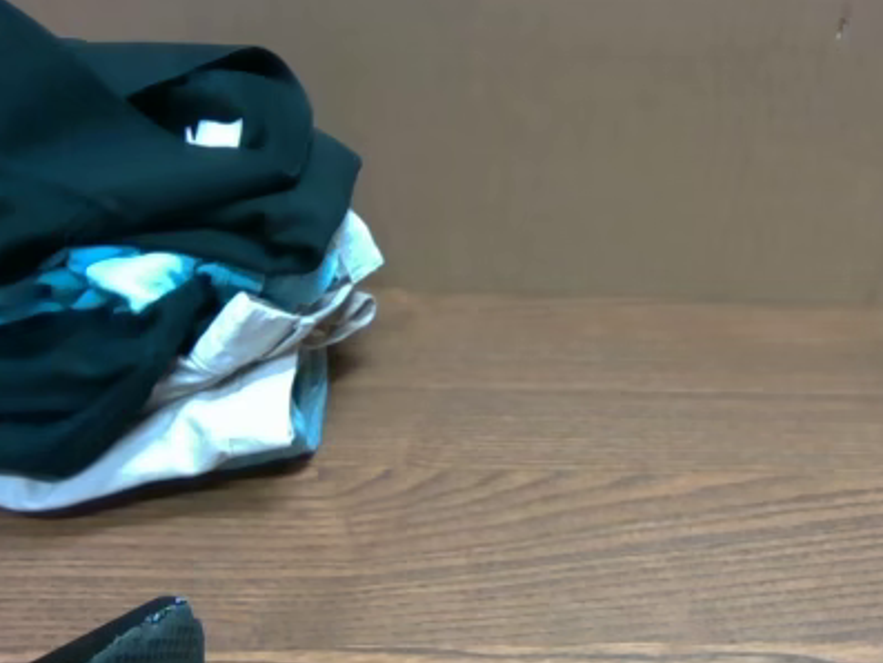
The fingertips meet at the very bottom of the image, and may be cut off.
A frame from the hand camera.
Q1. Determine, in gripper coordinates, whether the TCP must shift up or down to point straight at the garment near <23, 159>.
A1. Up.

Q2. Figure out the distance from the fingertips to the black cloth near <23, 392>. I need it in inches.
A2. roughly 12.2 in

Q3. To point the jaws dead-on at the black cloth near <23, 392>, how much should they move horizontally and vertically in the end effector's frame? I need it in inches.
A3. 8.9 in left, 2.6 in down.

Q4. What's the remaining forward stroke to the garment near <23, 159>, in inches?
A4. 10.0 in forward.

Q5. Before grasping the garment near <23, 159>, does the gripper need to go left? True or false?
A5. true

